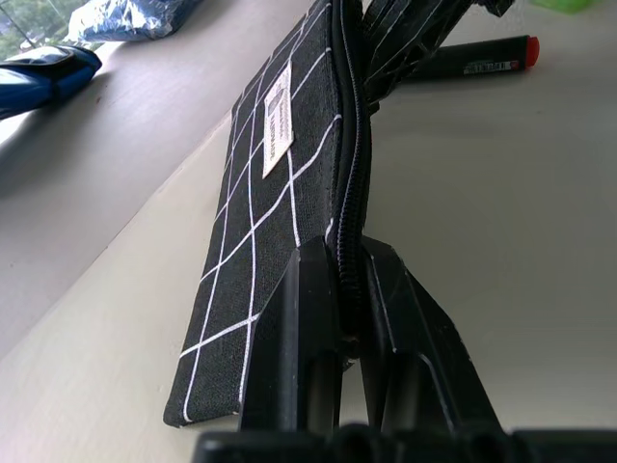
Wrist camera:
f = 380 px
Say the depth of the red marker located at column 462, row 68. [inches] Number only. 8.3
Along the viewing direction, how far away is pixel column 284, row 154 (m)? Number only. 0.150
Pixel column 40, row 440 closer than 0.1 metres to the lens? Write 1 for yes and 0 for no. 0
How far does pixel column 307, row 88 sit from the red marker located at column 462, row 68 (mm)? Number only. 113
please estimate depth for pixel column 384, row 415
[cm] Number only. 7.0
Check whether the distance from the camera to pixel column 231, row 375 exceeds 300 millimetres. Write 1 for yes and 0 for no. 0
